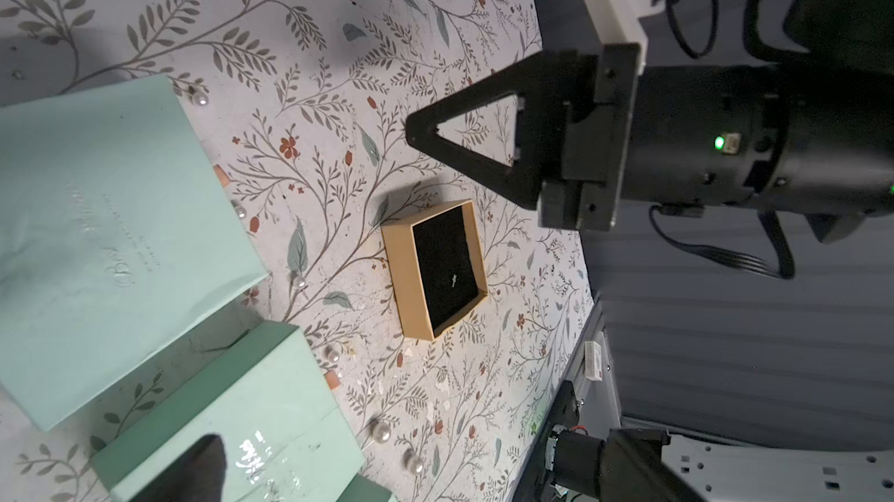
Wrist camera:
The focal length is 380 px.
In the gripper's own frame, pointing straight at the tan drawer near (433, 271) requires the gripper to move down.
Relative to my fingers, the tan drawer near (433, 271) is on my right.
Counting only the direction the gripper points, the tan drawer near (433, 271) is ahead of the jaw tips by 204 mm.
